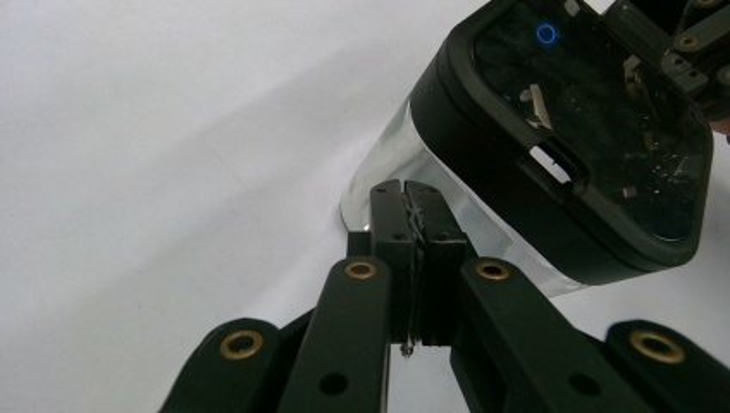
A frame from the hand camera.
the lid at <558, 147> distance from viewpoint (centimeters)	8.1
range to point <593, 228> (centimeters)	7.8
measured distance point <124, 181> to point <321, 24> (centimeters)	12.8
